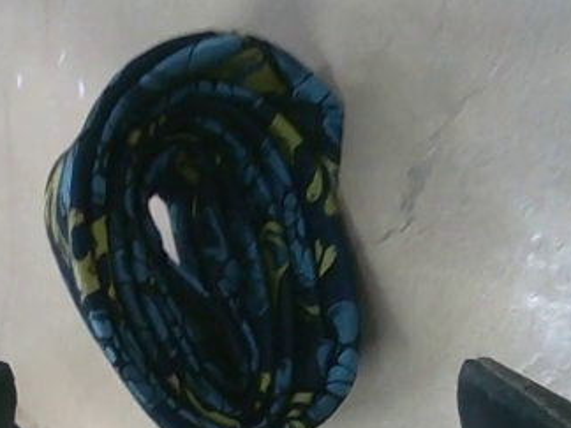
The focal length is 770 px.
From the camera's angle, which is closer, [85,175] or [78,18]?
[85,175]

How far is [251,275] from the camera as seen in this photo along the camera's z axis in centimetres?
21.9

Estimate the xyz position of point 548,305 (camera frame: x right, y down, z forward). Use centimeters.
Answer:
(5.7, 2.0, 16.9)

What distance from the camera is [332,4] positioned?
20.7 cm

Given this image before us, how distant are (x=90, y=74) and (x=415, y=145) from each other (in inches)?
6.94

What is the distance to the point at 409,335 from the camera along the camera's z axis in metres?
0.202

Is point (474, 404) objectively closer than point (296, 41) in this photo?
Yes

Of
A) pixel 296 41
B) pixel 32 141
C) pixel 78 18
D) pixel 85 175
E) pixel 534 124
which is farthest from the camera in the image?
pixel 32 141

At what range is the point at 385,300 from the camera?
0.680 feet

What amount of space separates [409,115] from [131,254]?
8.0 cm

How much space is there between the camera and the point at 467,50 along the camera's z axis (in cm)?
17.7

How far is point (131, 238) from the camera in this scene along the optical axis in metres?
0.203

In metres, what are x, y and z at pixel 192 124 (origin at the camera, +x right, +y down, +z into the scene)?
(-0.026, -0.025, 0.216)

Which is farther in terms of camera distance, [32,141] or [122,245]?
[32,141]

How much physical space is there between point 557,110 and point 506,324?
5.0 cm

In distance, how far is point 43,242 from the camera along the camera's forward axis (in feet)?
1.284

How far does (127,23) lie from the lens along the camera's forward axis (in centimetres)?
29.2

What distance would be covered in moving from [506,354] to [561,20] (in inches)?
2.91

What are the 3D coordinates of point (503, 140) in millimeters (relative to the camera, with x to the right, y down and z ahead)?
(47, -16, 173)

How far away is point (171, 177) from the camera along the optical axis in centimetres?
22.3

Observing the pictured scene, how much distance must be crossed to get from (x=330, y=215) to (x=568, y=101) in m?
0.070

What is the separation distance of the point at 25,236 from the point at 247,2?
233 millimetres

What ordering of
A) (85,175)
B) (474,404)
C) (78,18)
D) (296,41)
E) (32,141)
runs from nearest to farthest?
(474,404) < (85,175) < (296,41) < (78,18) < (32,141)
